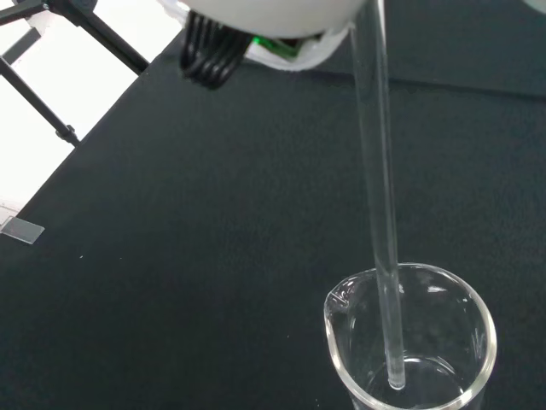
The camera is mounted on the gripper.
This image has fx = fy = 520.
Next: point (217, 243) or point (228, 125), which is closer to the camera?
point (217, 243)
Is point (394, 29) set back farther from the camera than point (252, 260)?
yes
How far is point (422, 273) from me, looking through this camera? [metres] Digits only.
0.24
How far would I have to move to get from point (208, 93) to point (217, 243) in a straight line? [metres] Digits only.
0.19
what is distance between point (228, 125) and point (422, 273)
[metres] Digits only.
0.29
